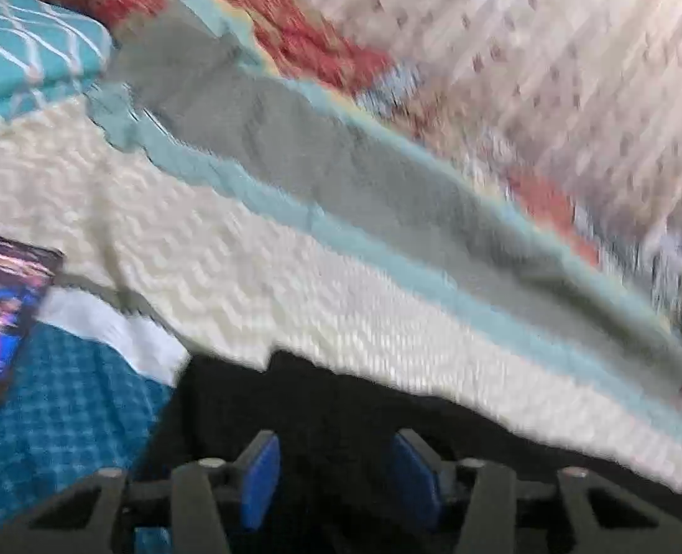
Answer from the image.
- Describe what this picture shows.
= A slightly blurry view of cream, grey, teal and patterned fabrics, with a black cloth and dark gripper parts with blue pads at the bottom and part of a lit screen at the left edge.
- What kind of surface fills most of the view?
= Layers of patterned fabric
- What's the distance to the teal bedspread at pixel [40, 424] from the camera position? (in cm) Digits only.
= 20.5
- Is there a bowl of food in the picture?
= No
